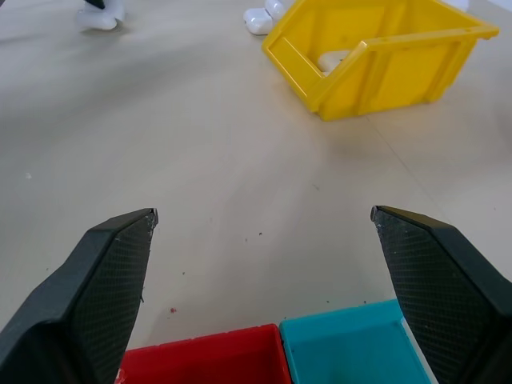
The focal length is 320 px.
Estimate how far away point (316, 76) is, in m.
0.27
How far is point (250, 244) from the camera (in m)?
0.21
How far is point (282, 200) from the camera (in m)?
0.23
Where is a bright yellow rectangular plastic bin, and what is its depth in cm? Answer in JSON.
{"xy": [384, 55], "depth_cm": 25.2}
